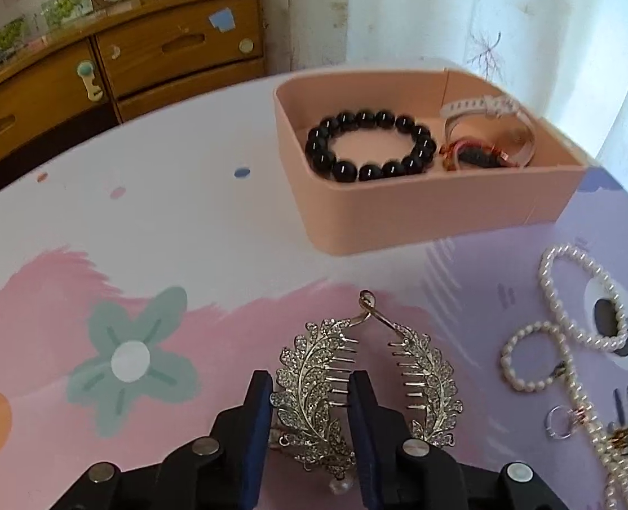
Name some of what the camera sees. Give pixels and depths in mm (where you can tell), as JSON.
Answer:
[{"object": "wooden dresser", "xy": [25, 99]}, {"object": "gold rhinestone leaf hair clip", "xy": [317, 398], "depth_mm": 118}, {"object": "black bead bracelet", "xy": [370, 144]}, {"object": "pink box", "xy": [429, 206], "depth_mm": 163}, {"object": "pink watch", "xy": [486, 130], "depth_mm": 249}]

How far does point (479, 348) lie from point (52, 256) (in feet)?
0.841

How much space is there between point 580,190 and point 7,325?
43.7 centimetres

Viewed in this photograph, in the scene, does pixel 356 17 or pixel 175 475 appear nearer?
pixel 175 475

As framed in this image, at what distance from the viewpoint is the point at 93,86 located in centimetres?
52.4

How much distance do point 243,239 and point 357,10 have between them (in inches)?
15.51

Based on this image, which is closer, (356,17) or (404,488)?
(404,488)

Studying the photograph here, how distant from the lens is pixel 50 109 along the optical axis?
1.634 ft

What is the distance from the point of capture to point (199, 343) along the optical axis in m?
0.147

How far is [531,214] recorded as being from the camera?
18.9 centimetres

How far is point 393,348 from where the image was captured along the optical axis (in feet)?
0.468

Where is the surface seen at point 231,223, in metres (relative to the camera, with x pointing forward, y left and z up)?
(0.193, 0.046, 0.018)

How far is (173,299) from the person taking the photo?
0.161 m

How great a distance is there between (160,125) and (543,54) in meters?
0.396

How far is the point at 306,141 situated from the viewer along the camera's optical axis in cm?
23.4

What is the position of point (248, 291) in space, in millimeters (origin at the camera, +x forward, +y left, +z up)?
(165, 32, -17)

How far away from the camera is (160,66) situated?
22.83 inches

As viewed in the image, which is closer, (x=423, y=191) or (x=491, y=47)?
(x=423, y=191)
